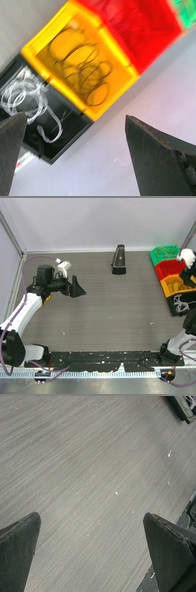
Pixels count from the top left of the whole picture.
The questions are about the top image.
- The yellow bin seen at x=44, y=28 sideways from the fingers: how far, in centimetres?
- 5.3 centimetres left, more or less.
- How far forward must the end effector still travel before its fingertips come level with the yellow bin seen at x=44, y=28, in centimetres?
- 19.5 centimetres ahead.
